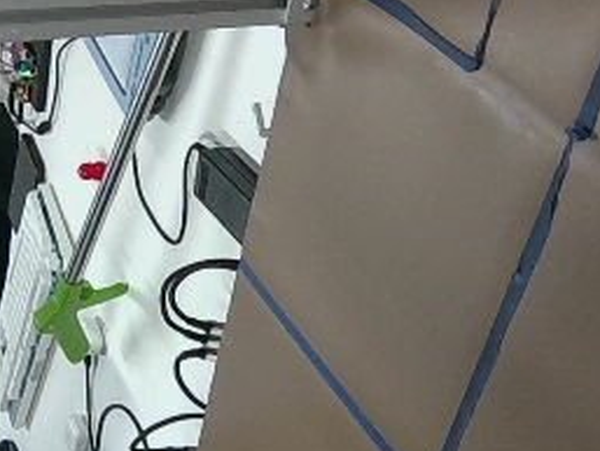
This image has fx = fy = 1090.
> Is it point 307,431 or point 113,328 that's closer to the camera? Format: JSON
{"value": "point 307,431"}
> Depth to point 409,59, please. Report lengths in millimeters. Format: JSON
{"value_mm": 609}
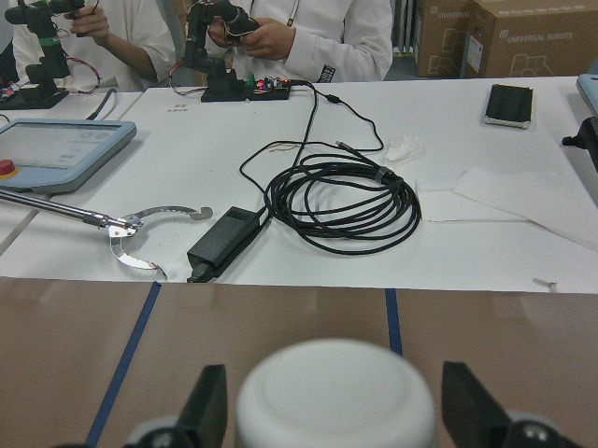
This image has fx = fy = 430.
> Is it point 155,309 or point 106,228 that's closer to the camera? Format: JSON
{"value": "point 155,309"}
> Depth to point 126,33, please. Report lengths in millimeters. Format: JSON
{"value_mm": 1334}
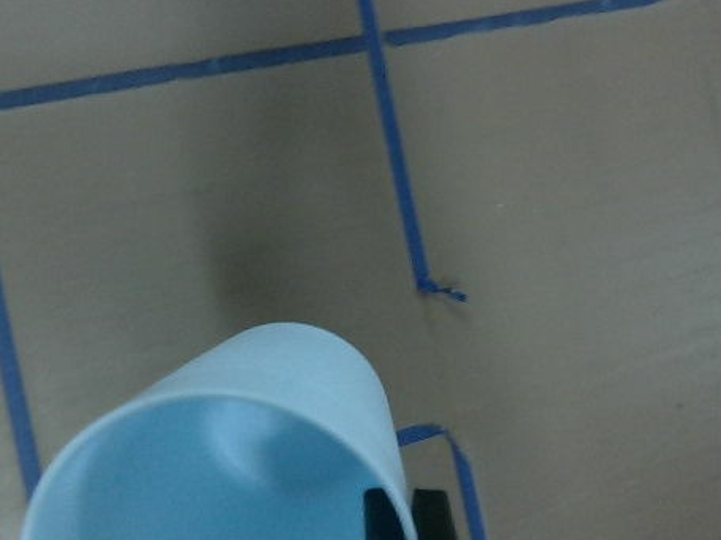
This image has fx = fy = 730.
> Is it point 406,308 or point 183,387 that's closer to the camera? Format: JSON
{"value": "point 183,387"}
> Depth to point 659,209, please. Report lengths in millimeters. Format: JSON
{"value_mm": 500}
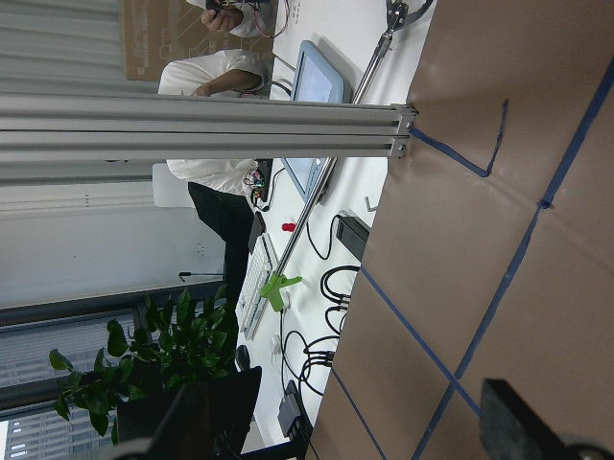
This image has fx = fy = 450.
> Is it point 344,333 or point 239,411 that's closer to the camera? Format: JSON
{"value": "point 344,333"}
> Depth to point 285,408, please. Report lengths in millimeters. Format: JSON
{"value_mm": 1224}
